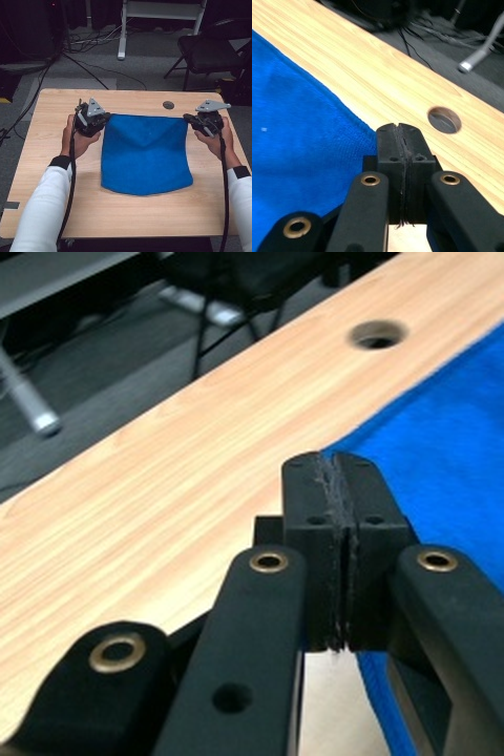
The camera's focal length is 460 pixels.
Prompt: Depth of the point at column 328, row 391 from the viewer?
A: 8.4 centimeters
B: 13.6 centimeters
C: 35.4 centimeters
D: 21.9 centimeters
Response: C

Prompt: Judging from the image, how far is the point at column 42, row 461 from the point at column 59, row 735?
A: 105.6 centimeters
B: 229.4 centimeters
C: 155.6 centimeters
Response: C

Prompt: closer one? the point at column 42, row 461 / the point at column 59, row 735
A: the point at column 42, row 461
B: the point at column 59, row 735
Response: B

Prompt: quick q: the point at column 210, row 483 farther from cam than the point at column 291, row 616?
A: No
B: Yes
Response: B

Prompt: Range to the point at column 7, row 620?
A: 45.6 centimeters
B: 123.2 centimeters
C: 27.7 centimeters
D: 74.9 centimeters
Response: C

